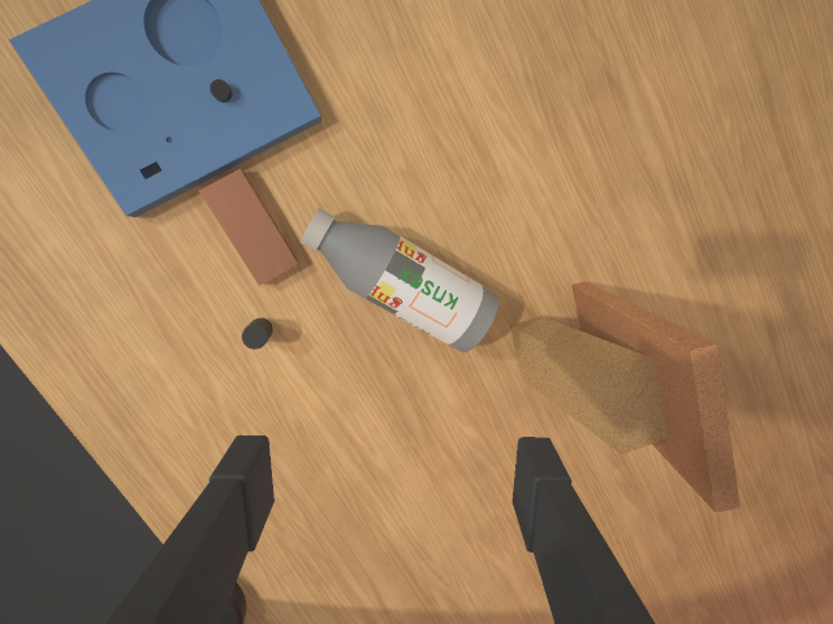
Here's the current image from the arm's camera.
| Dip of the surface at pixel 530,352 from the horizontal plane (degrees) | 90° |
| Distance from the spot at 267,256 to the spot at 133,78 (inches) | 5.8 in |
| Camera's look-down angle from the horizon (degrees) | 76° |
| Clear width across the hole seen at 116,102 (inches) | 1.5 in |
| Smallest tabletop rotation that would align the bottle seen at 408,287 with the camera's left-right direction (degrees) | 31° |
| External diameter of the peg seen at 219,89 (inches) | 0.5 in |
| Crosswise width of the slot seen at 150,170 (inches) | 0.3 in |
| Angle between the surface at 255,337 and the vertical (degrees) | 90° |
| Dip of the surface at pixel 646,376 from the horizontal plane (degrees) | 0° |
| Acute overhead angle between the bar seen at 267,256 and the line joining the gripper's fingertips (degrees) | 60° |
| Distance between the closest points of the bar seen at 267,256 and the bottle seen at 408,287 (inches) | 0.5 in |
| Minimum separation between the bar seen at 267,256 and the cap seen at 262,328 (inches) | 1.1 in |
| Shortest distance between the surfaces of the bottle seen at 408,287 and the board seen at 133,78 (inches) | 2.3 in |
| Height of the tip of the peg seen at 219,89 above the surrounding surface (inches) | 0.3 in |
